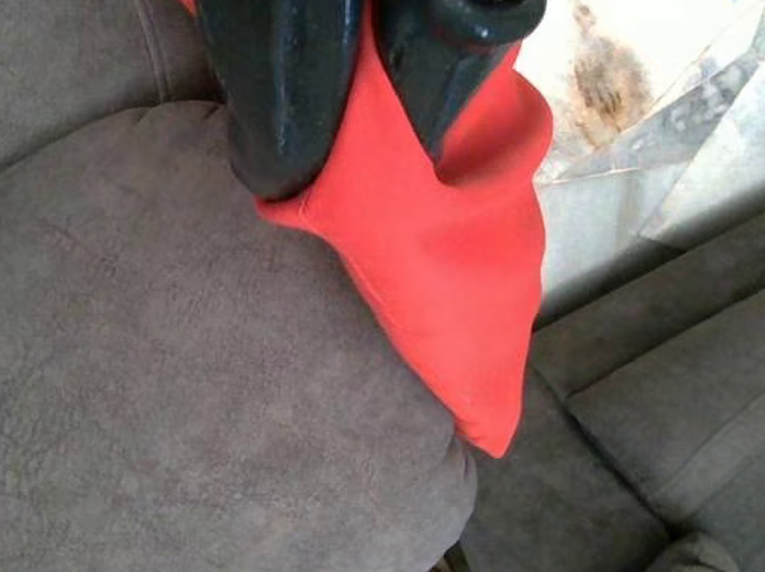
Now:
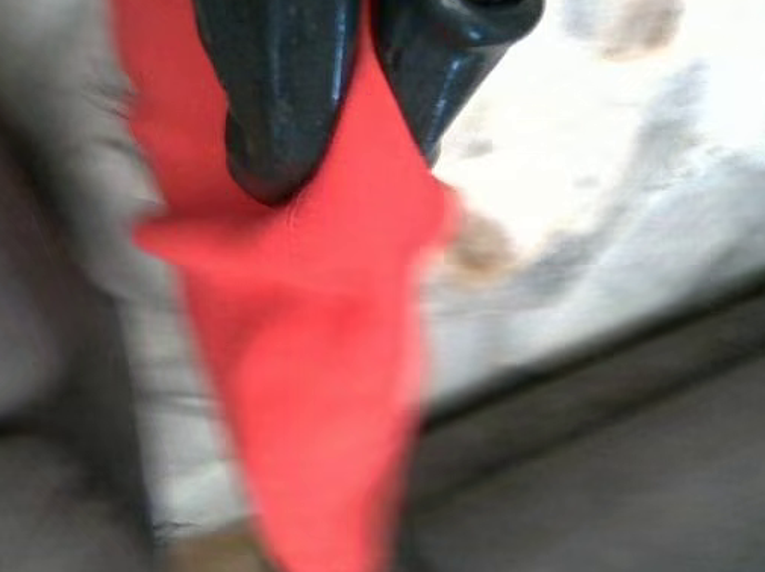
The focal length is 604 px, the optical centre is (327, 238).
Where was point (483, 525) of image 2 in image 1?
[656, 398]
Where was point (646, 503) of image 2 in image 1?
out of view
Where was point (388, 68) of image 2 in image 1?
on the gripper
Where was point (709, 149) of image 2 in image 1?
out of view
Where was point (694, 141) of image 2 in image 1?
out of view
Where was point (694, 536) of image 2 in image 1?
out of view
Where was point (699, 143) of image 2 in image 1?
out of view
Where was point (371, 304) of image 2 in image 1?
moved
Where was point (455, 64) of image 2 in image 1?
on the gripper
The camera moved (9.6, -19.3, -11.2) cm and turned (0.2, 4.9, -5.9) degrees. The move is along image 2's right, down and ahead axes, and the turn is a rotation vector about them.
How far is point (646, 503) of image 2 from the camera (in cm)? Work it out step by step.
Same point in image 1: out of view, so can't triangulate
Estimated depth ≈ 88.0 cm
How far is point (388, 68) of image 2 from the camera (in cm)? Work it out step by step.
Same point in image 1: it moves with the camera, so can't triangulate
Estimated depth ≈ 6.5 cm
